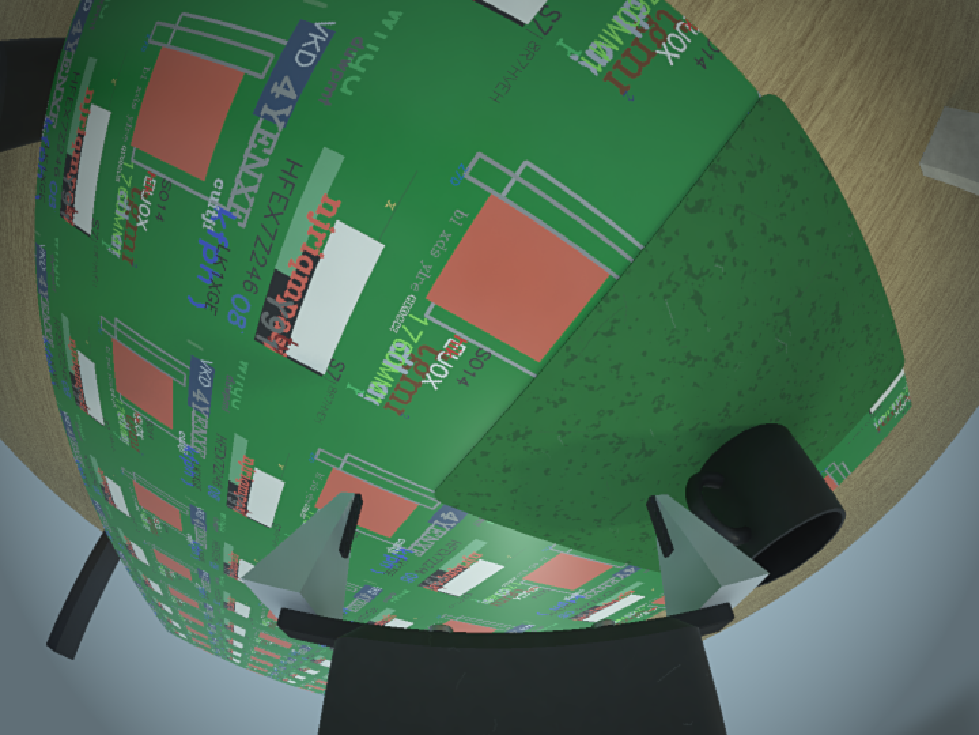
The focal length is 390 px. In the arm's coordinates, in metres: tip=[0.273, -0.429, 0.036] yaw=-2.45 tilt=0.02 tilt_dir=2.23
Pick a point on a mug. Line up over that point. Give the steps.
Mug: at (766, 500)
Spot straight below the gripper: (501, 373)
Error right in the image ≈ 0.150 m
Error up in the image ≈ -0.045 m
Image right, in the arm's axes = (cos(yaw), sin(yaw)) = (cos(-2.45), sin(-2.45)) = (-0.770, -0.638)
Image up, in the arm's axes = (-sin(yaw), cos(yaw)) = (0.638, -0.770)
Move = error right · image right + error up · image up = 0.150 · (-0.770, -0.638) + (-0.045) · (0.638, -0.770) = (-0.144, -0.061) m
Goal = tip + move = (0.273, -0.429) + (-0.144, -0.061) = (0.129, -0.490) m
Distance to move = √((-0.144)² + (-0.061)²) = 0.156 m
Already lined up (within 0.02 m)? 0.156 ≥ 0.02, so no
